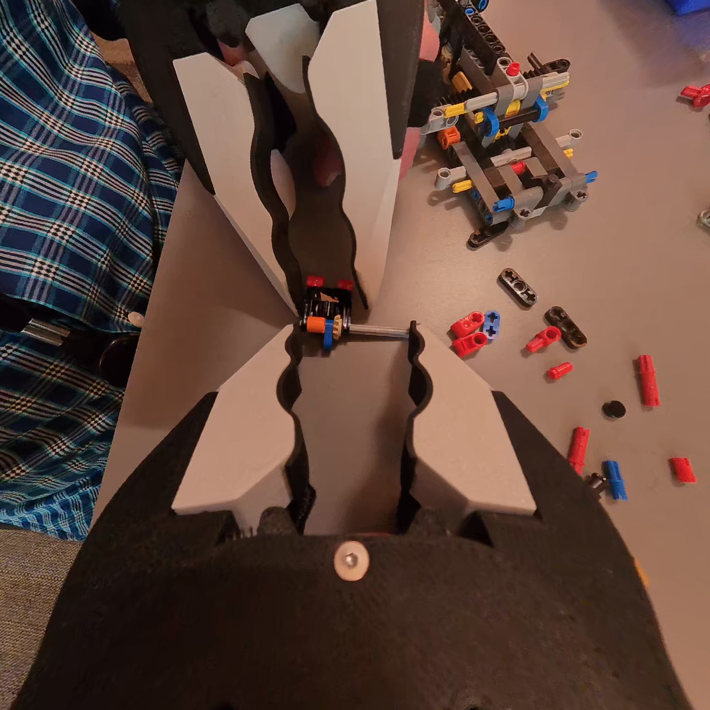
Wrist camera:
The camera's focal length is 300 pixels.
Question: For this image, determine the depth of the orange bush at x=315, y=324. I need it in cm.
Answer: That's 14.4 cm.

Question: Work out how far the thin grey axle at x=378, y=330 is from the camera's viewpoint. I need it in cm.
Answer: Somewhere near 15.1 cm.

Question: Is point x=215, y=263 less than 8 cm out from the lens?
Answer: no

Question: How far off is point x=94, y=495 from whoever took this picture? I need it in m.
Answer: That's 0.241 m.

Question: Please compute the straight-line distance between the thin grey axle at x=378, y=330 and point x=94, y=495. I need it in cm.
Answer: Straight line: 27.2 cm.

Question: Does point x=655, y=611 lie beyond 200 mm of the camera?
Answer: no

